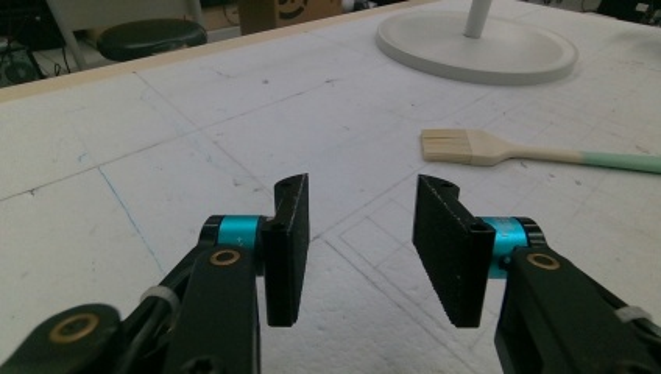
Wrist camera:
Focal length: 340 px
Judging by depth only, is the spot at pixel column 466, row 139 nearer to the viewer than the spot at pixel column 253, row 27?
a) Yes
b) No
a
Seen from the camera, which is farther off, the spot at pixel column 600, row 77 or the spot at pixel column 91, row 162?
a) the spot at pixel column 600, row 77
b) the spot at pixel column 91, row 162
a
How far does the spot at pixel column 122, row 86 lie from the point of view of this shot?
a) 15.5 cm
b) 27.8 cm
b
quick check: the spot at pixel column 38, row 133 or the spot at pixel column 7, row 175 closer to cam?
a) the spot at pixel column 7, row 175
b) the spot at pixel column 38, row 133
a
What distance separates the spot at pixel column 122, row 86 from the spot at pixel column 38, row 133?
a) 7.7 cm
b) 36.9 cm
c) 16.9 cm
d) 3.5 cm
a
